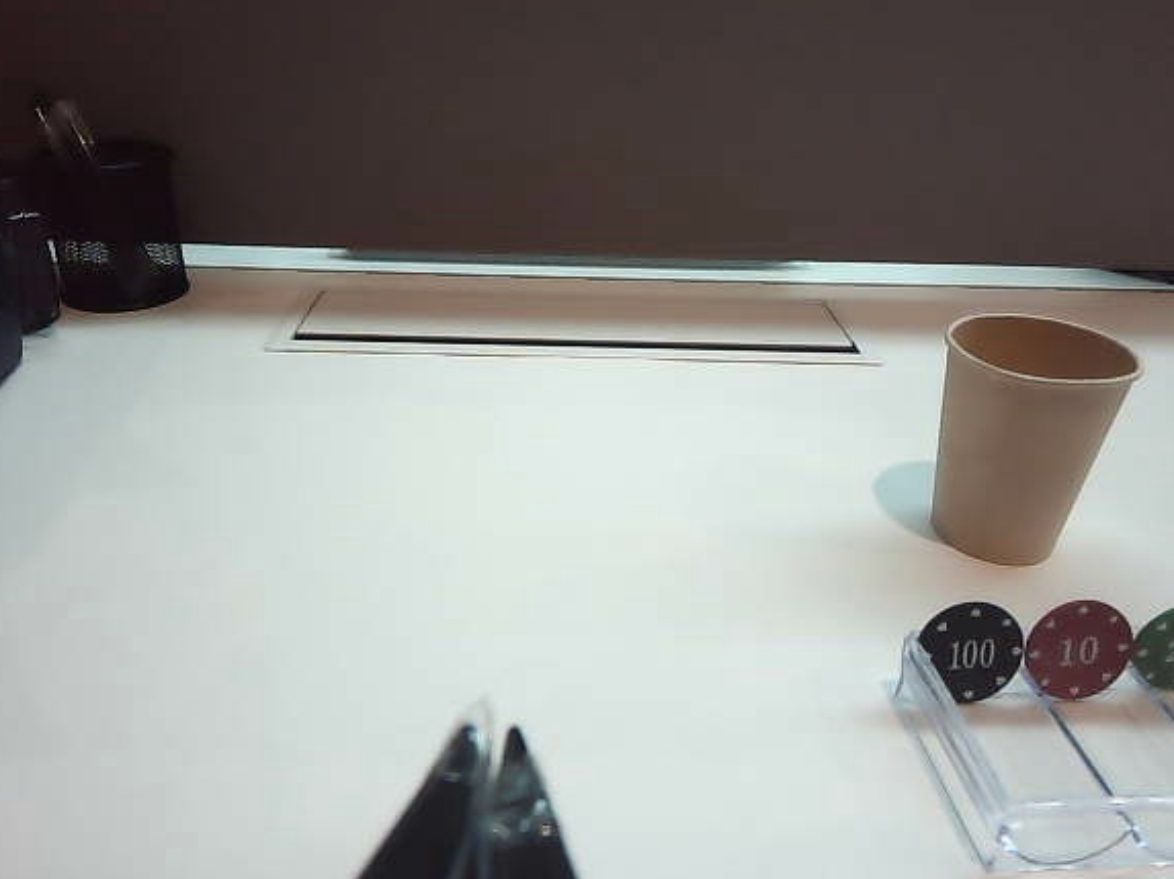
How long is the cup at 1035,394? approximately 10.9 centimetres
